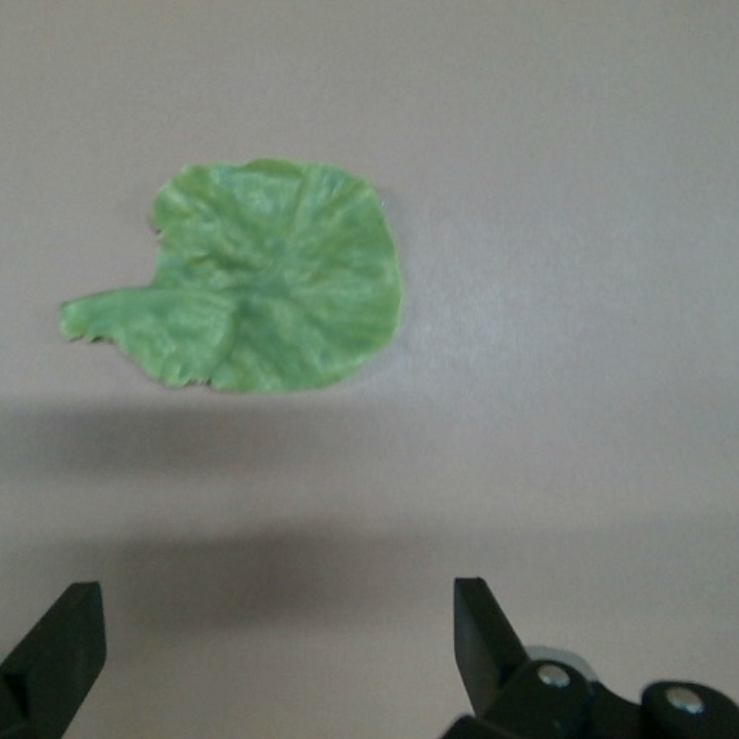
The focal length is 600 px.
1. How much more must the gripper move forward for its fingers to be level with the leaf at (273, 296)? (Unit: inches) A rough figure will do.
4 inches
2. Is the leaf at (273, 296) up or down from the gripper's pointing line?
up
